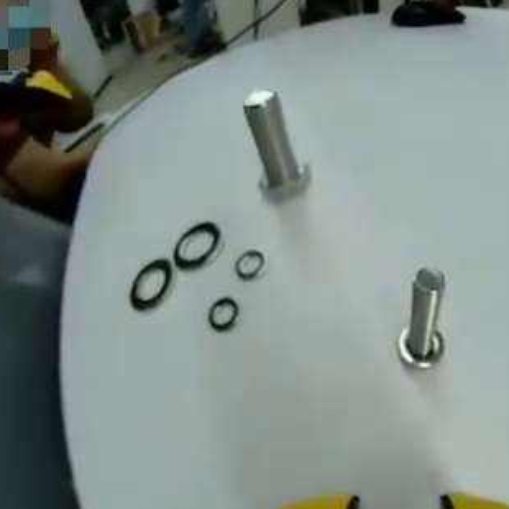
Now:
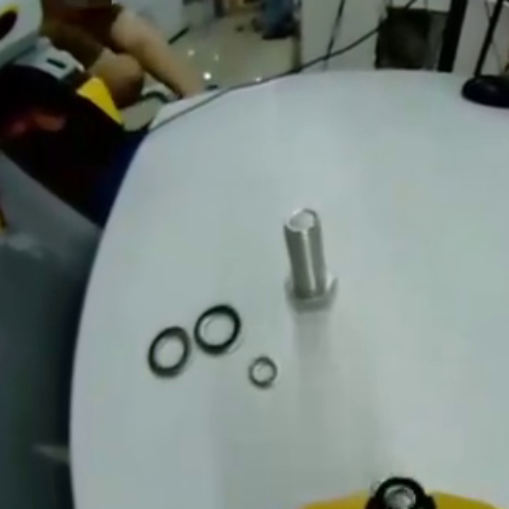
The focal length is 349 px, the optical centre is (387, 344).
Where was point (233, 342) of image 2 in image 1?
[214, 251]
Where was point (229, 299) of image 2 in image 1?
[205, 216]
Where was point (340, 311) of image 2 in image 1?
[317, 196]
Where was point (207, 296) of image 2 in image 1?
[184, 221]
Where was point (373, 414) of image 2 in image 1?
[376, 272]
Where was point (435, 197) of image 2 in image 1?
[390, 94]
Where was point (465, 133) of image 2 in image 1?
[405, 49]
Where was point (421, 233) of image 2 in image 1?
[383, 121]
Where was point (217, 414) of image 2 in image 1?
[207, 321]
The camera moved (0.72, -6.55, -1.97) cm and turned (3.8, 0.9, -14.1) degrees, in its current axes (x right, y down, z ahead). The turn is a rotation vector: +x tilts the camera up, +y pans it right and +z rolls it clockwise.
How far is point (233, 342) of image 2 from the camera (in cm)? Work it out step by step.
Same point in image 1: (214, 251)
Lens distortion: too large to triangulate
Depth by eye ≈ 20.4 cm
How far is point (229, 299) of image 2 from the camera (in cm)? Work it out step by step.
Same point in image 1: (205, 216)
Lens distortion: too large to triangulate
Depth by eye ≈ 21.8 cm
